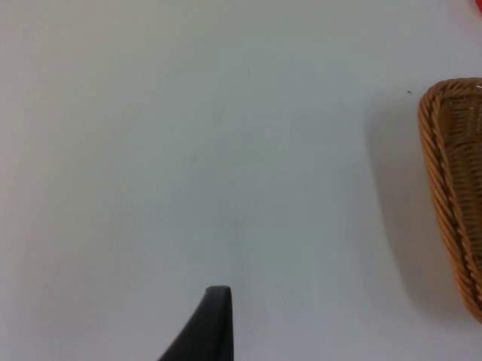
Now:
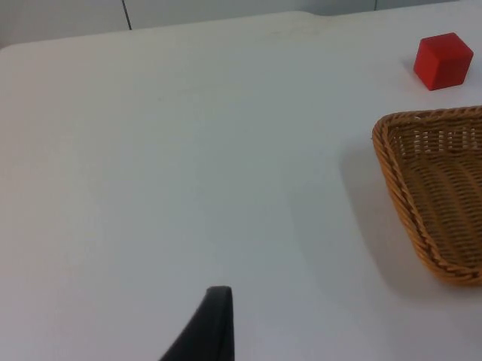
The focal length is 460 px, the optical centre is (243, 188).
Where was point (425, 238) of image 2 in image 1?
[470, 271]
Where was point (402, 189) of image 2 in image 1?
[449, 198]
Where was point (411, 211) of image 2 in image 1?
[457, 230]
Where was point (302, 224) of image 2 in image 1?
[314, 214]
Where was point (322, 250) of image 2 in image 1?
[337, 251]
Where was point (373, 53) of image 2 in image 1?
out of view
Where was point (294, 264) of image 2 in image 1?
[302, 268]
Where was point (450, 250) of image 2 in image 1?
out of view
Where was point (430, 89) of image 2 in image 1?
out of view
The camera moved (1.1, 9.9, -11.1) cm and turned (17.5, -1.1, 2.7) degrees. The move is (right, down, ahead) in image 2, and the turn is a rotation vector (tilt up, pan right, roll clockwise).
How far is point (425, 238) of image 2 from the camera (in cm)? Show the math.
Same point in image 1: (470, 271)
Lens distortion: small
Corrected for the turn = (470, 271) rotated by (-17.5, 1.1, -2.7) degrees = (514, 419)
Parallax in y = 419 - 238 = 181 px
Pixels from centre = 419 - 188 = 231 px
Depth = (focal length * move down - pixels from centre * move ahead) / parallax = (460 * 9.9 - 231 * (-11.1)) / 181 = (4554 - (-2564.1)) / 181 = 7118.1 / 181 = 39.3 cm
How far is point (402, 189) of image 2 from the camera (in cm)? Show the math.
Same point in image 1: (449, 198)
Lens distortion: small
Corrected for the turn = (449, 198) rotated by (-17.5, 1.1, -2.7) degrees = (475, 334)
Parallax in y = 334 - 189 = 145 px
Pixels from centre = 334 - 188 = 146 px
Depth = (focal length * move down - pixels from centre * move ahead) / parallax = (460 * 9.9 - 146 * (-11.1)) / 145 = (4554 - (-1620.6)) / 145 = 6174.6 / 145 = 42.6 cm
